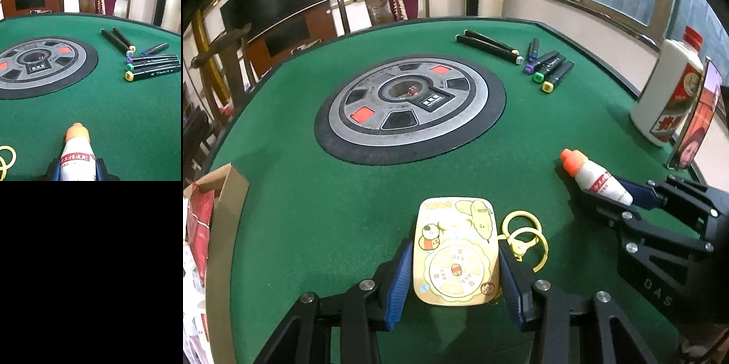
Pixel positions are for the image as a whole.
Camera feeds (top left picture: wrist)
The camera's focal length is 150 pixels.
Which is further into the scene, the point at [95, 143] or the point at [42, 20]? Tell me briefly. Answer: The point at [42, 20] lies farther out.
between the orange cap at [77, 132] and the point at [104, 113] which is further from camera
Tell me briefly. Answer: The more distant is the point at [104, 113].
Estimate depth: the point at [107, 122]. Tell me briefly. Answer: It's roughly 15.9 cm from the lens.
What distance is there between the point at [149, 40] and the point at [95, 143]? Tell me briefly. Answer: About 35.8 cm, straight-line.
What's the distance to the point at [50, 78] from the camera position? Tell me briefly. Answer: Close to 21.4 cm.
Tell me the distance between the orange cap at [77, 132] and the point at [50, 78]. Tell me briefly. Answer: About 11.5 cm, straight-line.
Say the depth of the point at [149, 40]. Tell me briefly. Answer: I'd say 39.1 cm.
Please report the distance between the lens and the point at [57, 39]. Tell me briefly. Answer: 34.1 cm from the camera.
